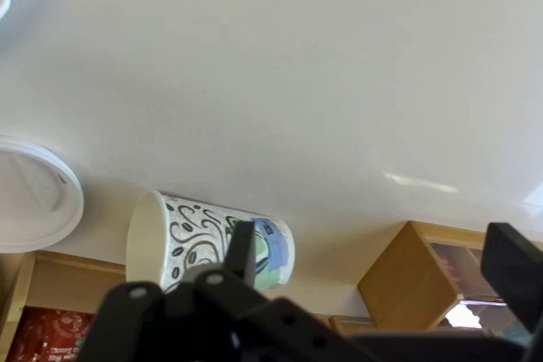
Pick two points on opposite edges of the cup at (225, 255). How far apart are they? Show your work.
Physical size ≈ 13.6 cm
Opposite edges: (127, 234), (291, 270)
Size in the image = sqrt((291 - 127)^2 + (270 - 234)^2) = 168 px
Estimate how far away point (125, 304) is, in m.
0.102
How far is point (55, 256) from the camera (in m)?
0.337
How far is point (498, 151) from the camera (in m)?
0.403
